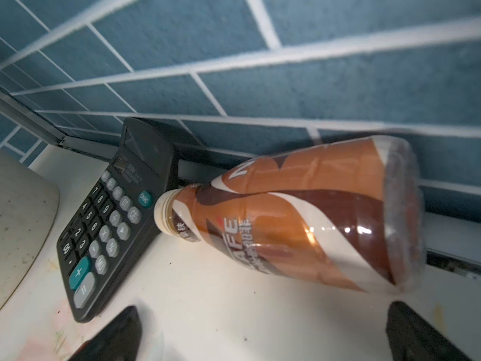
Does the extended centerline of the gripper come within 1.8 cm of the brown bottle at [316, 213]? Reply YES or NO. NO
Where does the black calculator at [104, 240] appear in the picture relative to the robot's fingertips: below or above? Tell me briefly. In the picture, the black calculator at [104, 240] is above the robot's fingertips.
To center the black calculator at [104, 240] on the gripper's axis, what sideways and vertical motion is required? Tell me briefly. It's 12.6 cm left and 5.4 cm down.
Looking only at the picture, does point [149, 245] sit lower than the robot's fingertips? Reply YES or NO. NO.
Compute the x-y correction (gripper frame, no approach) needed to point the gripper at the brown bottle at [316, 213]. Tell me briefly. The gripper should go 2.1 cm right and 3.4 cm up.
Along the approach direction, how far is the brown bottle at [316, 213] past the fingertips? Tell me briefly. 1.3 cm along the approach axis.
